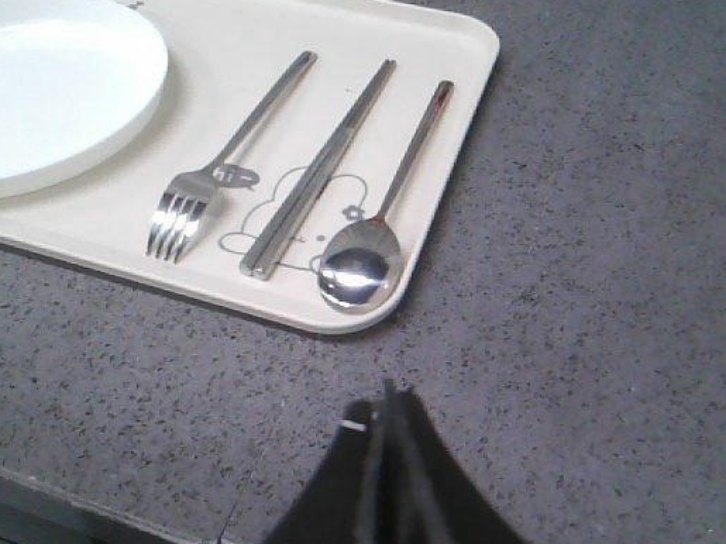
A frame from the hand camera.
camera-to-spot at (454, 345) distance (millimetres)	304
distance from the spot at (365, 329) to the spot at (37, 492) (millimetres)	142
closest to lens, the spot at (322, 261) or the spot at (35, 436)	spot at (35, 436)
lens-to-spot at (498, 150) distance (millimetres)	390
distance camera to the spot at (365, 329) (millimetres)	310
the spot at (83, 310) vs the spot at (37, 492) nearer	spot at (37, 492)
